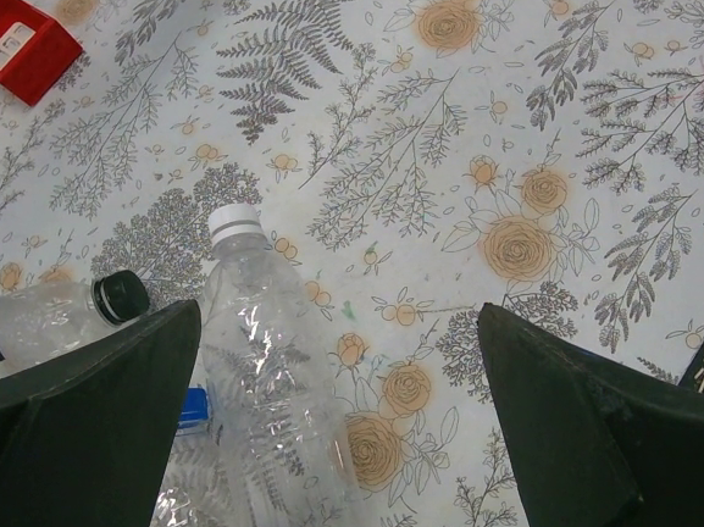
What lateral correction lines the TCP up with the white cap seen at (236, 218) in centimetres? 6 cm left
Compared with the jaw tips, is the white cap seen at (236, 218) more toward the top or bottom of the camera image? top
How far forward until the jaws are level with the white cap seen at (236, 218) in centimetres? ~11 cm
